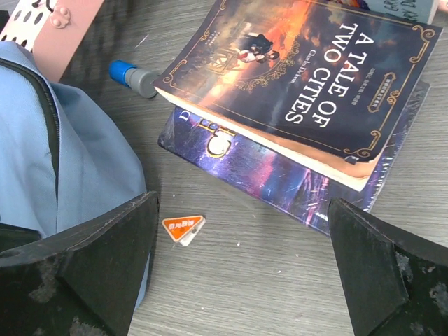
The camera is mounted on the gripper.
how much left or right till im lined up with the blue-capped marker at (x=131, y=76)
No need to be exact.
140 mm to the left

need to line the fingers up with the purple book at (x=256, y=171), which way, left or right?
Right

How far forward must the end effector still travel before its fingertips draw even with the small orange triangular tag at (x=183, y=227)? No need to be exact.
81 mm

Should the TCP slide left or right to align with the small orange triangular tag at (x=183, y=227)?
Left

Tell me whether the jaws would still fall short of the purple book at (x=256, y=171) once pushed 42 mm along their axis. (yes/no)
Yes

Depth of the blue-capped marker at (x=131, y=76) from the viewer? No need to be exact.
372 mm

